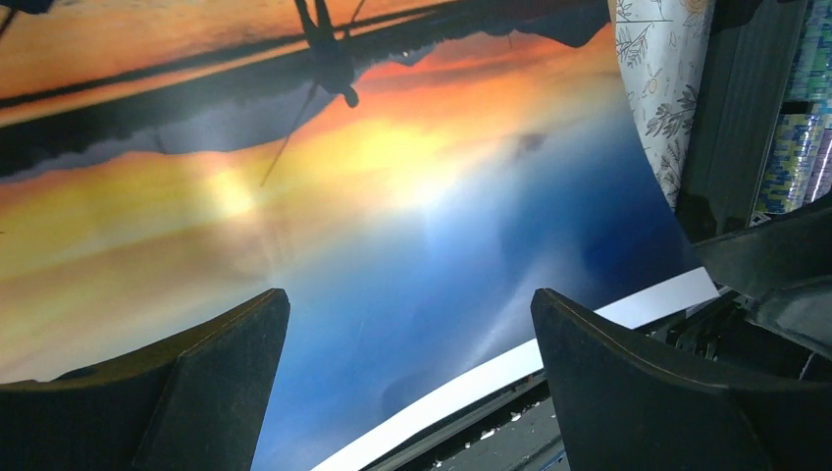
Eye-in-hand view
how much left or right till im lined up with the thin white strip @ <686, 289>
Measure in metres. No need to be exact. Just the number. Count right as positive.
0.15
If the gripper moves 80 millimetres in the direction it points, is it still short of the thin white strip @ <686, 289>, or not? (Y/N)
N
